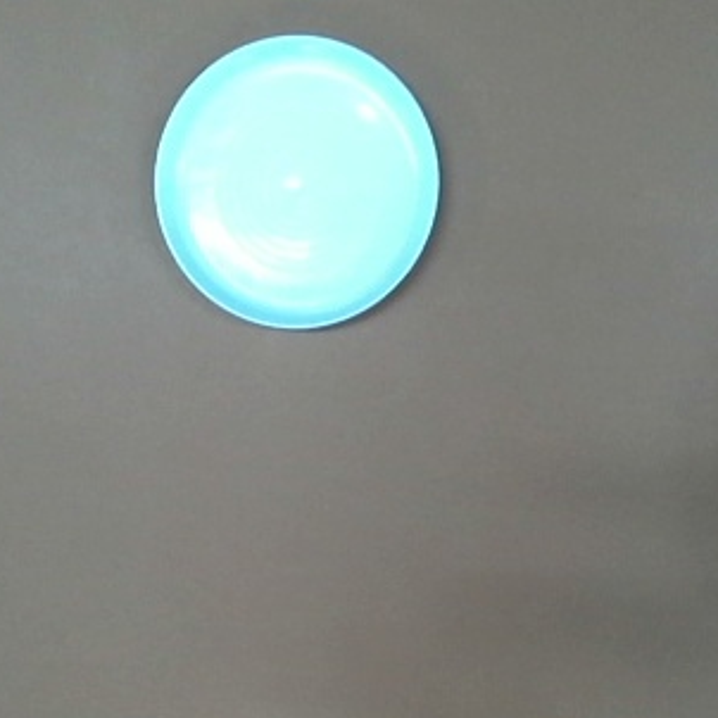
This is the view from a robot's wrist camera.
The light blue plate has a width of 18.5 cm.
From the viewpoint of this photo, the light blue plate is 60.5 cm away.
